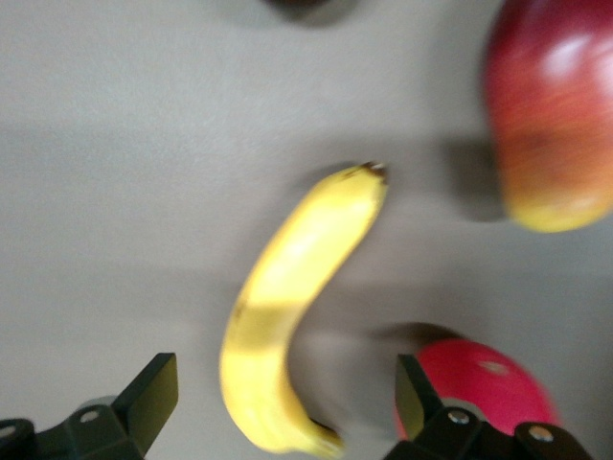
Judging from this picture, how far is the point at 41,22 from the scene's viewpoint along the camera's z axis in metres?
0.207

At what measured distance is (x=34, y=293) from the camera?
9.80 inches

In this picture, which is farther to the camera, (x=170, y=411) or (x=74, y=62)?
(x=74, y=62)

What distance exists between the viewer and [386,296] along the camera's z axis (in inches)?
9.00

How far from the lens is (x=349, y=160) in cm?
21.2

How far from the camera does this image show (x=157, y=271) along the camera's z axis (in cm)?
23.8

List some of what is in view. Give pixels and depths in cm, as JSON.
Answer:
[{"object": "banana", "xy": [287, 316], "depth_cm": 19.8}, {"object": "round fruit", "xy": [479, 383], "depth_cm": 17.8}]

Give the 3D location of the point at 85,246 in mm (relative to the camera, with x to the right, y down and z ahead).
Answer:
(-144, 8, 237)

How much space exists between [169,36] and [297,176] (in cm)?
10.4

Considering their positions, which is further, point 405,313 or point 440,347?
point 405,313

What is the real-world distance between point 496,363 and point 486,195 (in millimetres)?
90

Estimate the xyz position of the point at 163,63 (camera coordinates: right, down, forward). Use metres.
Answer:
(-0.082, -0.096, 0.207)

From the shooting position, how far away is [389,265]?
22.4 cm

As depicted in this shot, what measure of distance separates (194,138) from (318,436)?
0.664 ft

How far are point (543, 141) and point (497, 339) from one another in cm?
12.8

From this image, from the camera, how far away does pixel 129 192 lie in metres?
0.226

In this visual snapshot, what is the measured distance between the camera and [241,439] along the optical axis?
0.264 m

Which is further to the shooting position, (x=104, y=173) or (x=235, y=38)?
(x=104, y=173)
